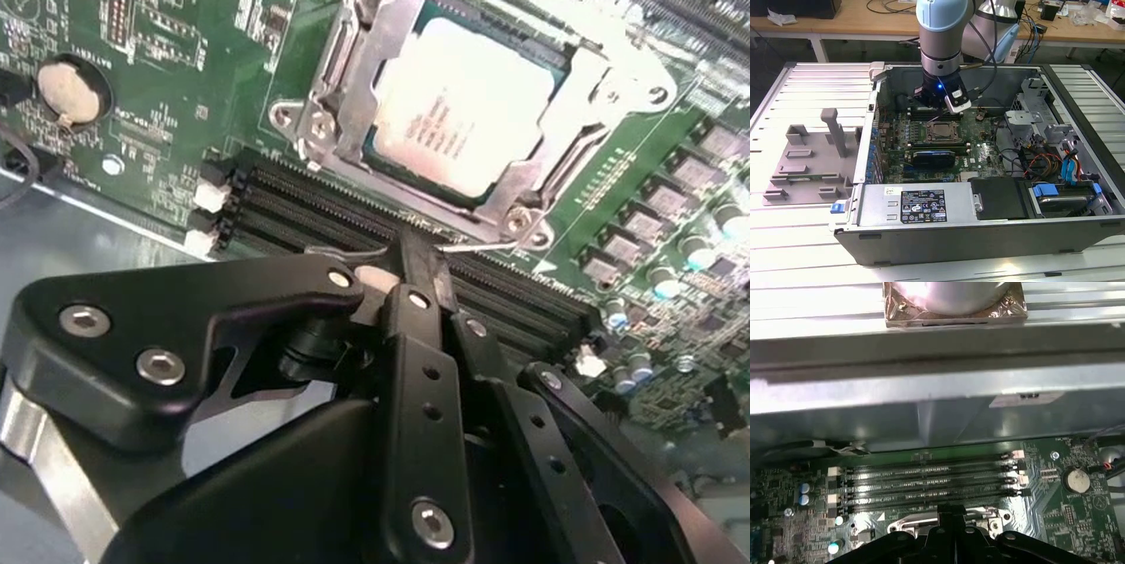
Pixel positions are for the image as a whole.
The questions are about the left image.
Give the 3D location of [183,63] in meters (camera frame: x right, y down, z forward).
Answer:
(-0.059, -0.068, 0.165)

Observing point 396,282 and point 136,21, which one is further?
point 136,21

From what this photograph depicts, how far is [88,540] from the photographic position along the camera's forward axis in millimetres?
64

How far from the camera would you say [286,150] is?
0.179 meters

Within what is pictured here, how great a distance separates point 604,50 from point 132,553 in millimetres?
152

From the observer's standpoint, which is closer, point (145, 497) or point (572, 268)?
point (145, 497)

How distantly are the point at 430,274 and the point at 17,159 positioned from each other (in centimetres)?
15.6

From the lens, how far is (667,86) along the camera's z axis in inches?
5.74

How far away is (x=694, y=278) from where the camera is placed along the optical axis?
0.605ft

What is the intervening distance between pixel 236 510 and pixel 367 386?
1.62 inches

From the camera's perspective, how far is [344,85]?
15.5 centimetres

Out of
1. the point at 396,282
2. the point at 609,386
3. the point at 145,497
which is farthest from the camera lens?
the point at 609,386

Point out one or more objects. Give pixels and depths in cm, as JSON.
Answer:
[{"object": "green motherboard", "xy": [152, 51], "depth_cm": 16.5}, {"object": "cpu", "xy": [466, 105], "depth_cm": 15.1}, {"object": "round silver coin battery", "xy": [68, 92], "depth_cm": 17.1}]

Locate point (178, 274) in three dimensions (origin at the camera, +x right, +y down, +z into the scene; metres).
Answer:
(-0.033, -0.001, 0.088)

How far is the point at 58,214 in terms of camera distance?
19.3cm

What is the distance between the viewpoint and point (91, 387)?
6.5 centimetres

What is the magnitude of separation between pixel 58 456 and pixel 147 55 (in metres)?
0.139

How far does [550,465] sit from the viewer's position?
8.5cm
